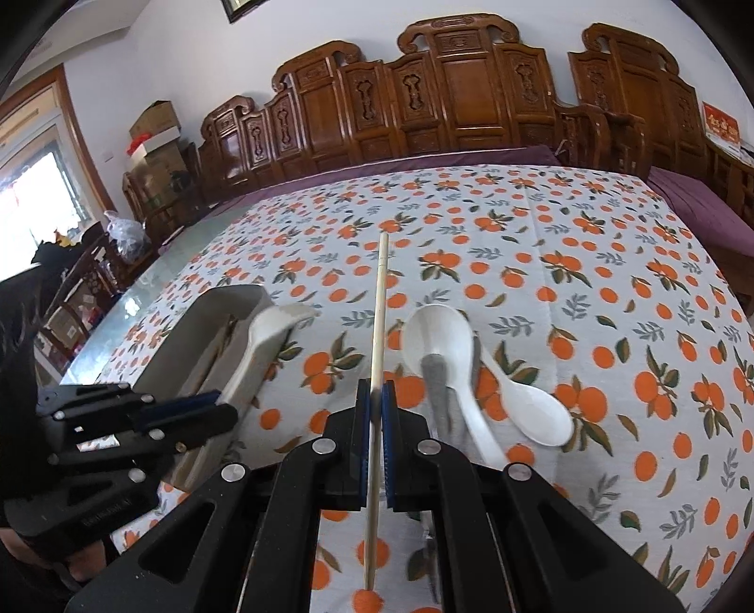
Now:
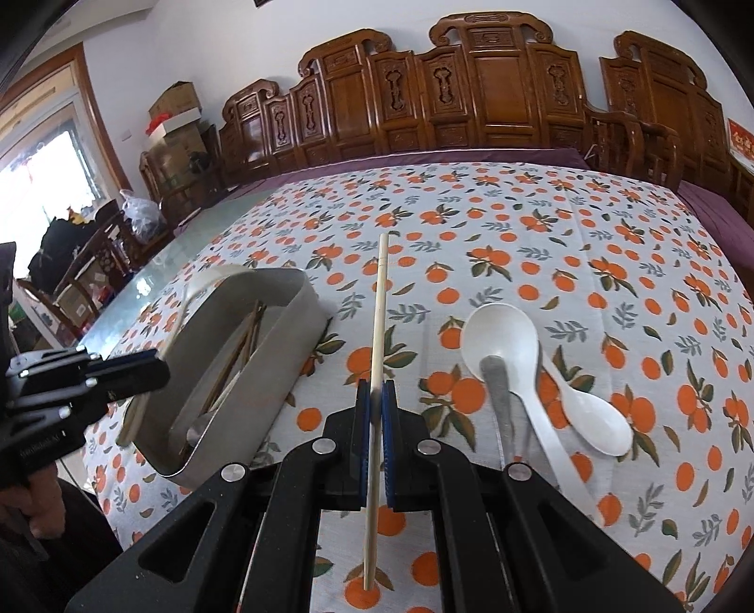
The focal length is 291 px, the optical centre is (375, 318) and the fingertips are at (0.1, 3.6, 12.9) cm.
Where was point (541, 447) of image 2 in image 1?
[472, 439]
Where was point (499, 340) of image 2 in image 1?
[437, 339]
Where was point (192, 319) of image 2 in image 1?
[170, 335]
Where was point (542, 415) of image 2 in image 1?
[474, 408]
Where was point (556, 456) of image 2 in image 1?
[487, 448]
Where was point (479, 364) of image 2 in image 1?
[418, 362]
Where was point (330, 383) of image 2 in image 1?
[288, 385]
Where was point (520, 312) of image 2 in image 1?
[456, 312]
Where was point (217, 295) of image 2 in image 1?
[194, 312]
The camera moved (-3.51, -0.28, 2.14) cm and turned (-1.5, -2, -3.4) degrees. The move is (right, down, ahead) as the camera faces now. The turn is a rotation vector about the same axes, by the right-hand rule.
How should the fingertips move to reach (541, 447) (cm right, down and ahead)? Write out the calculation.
In image 1: (472, 439)
Lens distortion: too large to triangulate
Depth by eye ≈ 14.6 cm
Right of the camera ≈ 10.3 cm
Down from the camera ≈ 8.0 cm
Offset = (right, down, depth) − fingertips = (10.3, 8.0, 14.6) − (0.1, 3.6, 12.9) = (10.2, 4.4, 1.7) cm
Is that point where the fingertips would close? no
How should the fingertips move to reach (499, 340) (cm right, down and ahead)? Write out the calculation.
In image 1: (437, 339)
Lens distortion: too large to triangulate
Depth by eye ≈ 19.2 cm
Right of the camera ≈ 8.8 cm
Down from the camera ≈ 1.6 cm
Offset = (right, down, depth) − fingertips = (8.8, 1.6, 19.2) − (0.1, 3.6, 12.9) = (8.7, -2.0, 6.3) cm
Is that point where the fingertips would close? no
